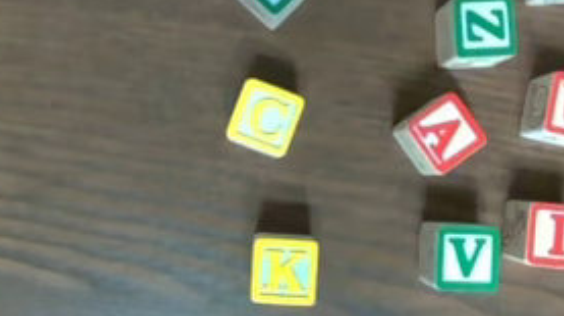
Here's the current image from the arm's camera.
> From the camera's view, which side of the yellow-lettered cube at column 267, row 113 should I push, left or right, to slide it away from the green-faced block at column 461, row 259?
right
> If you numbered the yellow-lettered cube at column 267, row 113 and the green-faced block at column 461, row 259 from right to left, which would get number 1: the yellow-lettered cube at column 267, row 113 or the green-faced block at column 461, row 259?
the green-faced block
